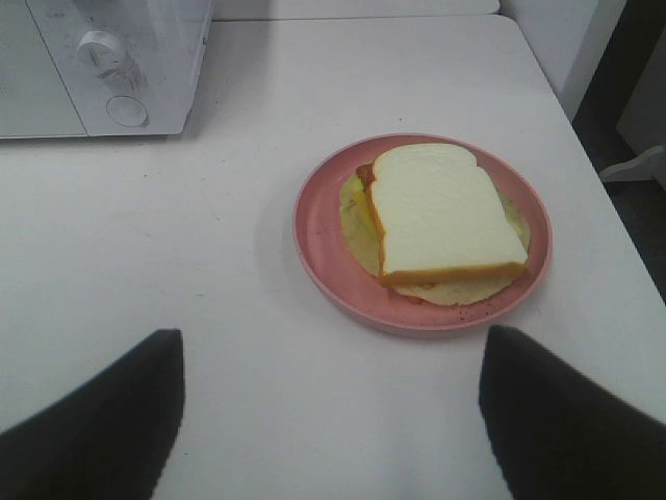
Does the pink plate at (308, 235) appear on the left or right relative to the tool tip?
left

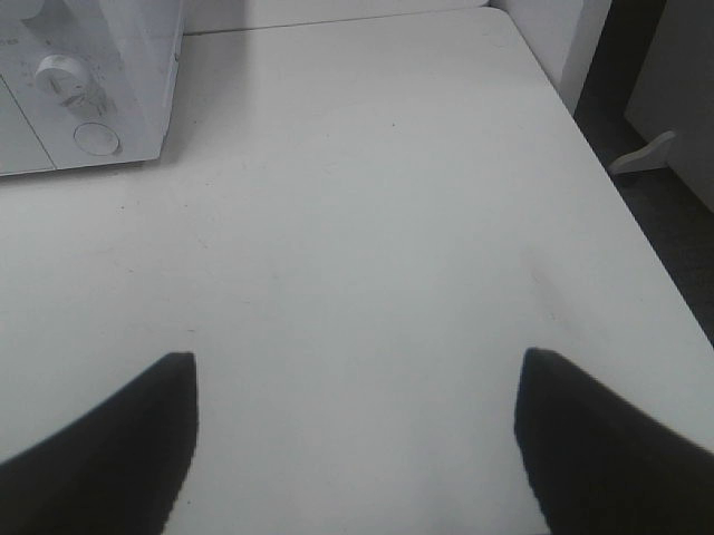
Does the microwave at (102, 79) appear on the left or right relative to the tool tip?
left

